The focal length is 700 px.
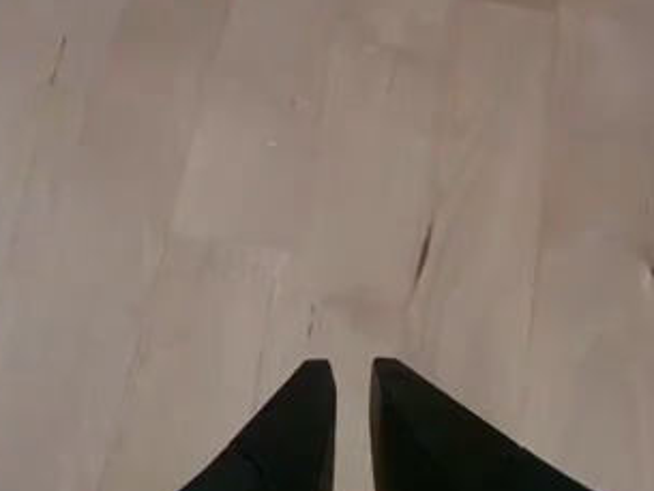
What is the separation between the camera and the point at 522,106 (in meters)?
0.298

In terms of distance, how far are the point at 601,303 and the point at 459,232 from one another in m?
0.059

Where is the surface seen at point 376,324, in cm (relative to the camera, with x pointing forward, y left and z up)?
(26.0, -1.8, -3.0)

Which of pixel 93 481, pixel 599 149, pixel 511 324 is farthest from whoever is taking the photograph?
pixel 599 149

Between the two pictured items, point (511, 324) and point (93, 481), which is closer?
point (93, 481)

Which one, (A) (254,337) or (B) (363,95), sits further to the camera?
(B) (363,95)

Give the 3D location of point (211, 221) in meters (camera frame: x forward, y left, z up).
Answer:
(0.269, 0.046, 0.009)

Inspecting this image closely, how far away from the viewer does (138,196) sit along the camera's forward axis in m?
0.271

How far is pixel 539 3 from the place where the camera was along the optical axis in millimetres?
318

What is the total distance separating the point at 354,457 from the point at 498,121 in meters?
0.149

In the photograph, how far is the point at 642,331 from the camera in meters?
0.267

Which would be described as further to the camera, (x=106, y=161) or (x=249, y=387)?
(x=106, y=161)

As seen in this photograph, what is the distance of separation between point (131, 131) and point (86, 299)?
0.072 m

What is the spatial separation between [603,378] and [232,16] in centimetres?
21.1

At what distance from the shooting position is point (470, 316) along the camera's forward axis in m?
0.264

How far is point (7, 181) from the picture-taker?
0.882 ft

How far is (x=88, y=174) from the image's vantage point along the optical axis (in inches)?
10.73

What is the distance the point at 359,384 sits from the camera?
252 millimetres

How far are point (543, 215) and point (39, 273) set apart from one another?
19.7cm

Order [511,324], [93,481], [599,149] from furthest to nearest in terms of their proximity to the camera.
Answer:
[599,149]
[511,324]
[93,481]

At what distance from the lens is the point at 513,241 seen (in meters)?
0.276

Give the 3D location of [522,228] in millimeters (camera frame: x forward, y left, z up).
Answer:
(278, -76, 7)

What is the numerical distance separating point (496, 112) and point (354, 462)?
0.507 feet
